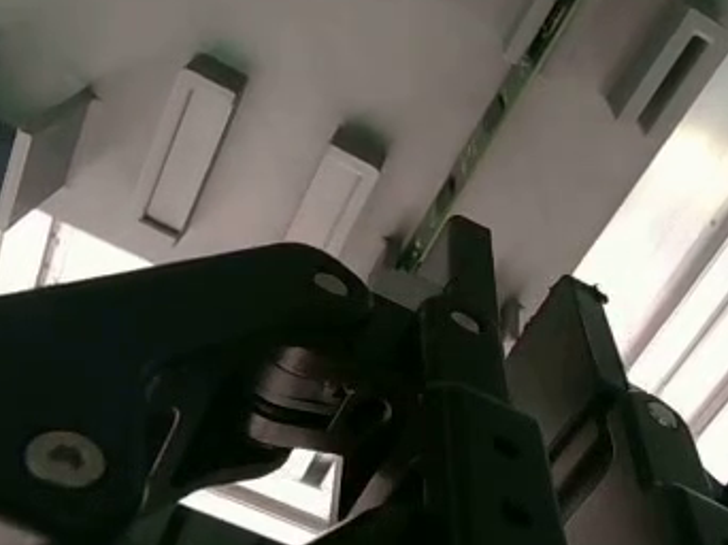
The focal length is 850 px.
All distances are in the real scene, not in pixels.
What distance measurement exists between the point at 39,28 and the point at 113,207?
0.058m

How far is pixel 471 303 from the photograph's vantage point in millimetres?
126

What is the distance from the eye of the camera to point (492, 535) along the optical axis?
7.7 cm

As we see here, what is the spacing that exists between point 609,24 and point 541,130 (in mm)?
36

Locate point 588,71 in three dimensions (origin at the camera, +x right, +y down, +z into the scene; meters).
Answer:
(0.066, -0.059, 0.246)

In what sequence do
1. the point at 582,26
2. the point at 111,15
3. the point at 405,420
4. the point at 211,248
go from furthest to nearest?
the point at 211,248 > the point at 111,15 > the point at 582,26 > the point at 405,420

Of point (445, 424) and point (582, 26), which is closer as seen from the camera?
point (445, 424)

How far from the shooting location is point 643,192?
0.267m

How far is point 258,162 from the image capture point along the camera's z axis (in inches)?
10.79

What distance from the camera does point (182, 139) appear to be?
0.873ft

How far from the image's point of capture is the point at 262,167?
27.5cm

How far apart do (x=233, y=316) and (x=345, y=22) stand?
6.63 inches

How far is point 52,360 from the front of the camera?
0.276 ft

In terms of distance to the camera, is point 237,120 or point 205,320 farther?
point 237,120

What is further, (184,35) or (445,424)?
(184,35)

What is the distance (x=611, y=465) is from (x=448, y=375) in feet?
0.093

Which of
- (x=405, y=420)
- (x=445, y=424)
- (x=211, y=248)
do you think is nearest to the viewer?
(x=445, y=424)

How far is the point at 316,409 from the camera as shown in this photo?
0.114 metres

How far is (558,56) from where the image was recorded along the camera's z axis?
0.805 feet

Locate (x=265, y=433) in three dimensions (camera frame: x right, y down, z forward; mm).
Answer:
(-13, 21, 111)

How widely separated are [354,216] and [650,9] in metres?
0.106

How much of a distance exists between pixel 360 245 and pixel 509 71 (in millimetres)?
74

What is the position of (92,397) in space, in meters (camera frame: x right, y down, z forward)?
(-0.025, 0.012, 0.082)
